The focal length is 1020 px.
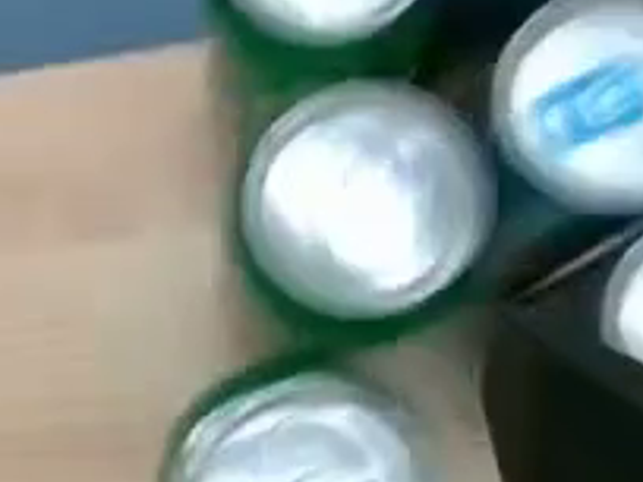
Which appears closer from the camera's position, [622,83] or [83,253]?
[622,83]

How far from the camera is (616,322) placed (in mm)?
236

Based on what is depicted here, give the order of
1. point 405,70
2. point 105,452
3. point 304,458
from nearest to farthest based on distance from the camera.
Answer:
point 304,458 < point 405,70 < point 105,452

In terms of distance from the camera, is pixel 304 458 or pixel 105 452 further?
pixel 105 452

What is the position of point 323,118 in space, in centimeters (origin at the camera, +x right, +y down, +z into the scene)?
(0.0, -2.9, 24.8)

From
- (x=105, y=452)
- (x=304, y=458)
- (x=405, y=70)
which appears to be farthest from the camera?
(x=105, y=452)

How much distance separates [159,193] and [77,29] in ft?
0.350

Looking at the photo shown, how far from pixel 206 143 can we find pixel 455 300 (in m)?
0.142

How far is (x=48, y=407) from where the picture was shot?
343 mm

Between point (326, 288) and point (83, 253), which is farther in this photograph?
point (83, 253)

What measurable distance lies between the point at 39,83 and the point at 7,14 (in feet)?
0.235

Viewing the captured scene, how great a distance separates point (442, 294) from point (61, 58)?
23.8cm

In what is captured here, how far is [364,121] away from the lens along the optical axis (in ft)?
0.817

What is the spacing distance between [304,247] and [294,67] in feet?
0.182

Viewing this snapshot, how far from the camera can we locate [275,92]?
0.292m

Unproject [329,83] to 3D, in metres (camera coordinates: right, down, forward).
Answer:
(0.001, -0.042, 0.276)

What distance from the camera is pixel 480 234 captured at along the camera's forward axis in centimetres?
24.8

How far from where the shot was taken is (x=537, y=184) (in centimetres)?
24.2

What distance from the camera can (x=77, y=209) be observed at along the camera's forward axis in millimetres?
361

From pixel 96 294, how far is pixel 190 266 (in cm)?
3.5

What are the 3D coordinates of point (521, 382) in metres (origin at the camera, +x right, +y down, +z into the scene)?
(0.018, 0.013, 0.104)

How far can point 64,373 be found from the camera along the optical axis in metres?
0.345

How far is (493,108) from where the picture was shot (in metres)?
0.245
